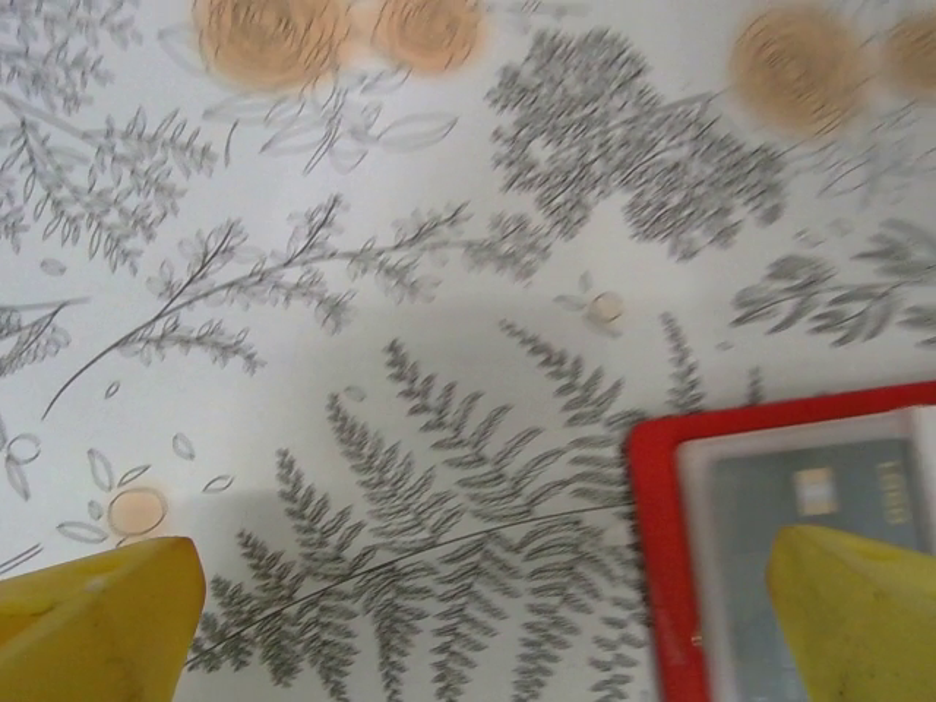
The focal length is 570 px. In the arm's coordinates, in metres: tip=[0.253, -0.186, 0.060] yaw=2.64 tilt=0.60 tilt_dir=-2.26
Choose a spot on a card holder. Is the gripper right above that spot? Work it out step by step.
Card holder: at (654, 556)
Spot straight below the gripper: (459, 518)
Offset right in the picture ≈ 0.048 m
Offset up in the picture ≈ -0.010 m
Picture right, in the arm's axes = (cos(yaw), sin(yaw)) = (cos(2.64), sin(2.64)) = (-0.877, 0.481)
Picture up, in the arm's axes = (-sin(yaw), cos(yaw)) = (-0.481, -0.877)
Move = offset right · picture right + offset up · picture up = 0.048 · (-0.877, 0.481) + (-0.010) · (-0.481, -0.877) = (-0.037, 0.032) m
New position = tip + move = (0.253, -0.186) + (-0.037, 0.032) = (0.216, -0.154) m
Distance to move = √((-0.037)² + 0.032²) = 0.049 m
Lined up (within 0.02 m)? 0.049 ≥ 0.02, so no
